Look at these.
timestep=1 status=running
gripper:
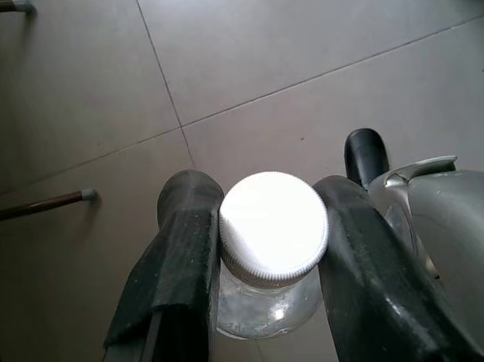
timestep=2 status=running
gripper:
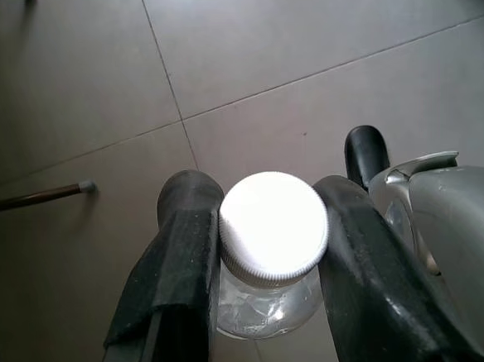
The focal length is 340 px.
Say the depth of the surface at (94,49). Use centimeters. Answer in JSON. {"estimate_cm": 69.7}
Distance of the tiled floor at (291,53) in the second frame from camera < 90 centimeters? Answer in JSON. {"estimate": true}
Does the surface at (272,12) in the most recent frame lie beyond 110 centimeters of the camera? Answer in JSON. {"estimate": false}
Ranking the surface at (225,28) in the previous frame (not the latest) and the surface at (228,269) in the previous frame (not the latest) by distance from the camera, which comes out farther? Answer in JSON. {"estimate": "surface at (225,28) in the previous frame (not the latest)"}
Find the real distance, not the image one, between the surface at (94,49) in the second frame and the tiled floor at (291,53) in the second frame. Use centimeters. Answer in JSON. {"estimate_cm": 40.7}
